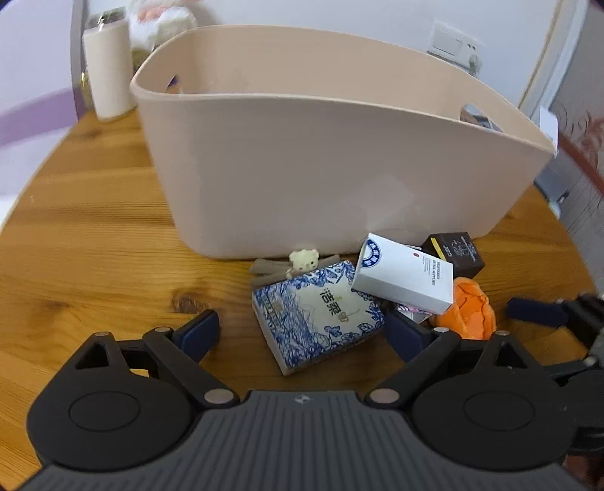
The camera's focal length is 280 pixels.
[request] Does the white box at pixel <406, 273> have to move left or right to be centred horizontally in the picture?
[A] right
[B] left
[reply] [B]
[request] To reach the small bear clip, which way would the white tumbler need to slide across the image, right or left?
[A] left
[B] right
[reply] [B]
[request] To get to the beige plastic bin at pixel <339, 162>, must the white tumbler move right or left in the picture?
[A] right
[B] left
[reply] [A]
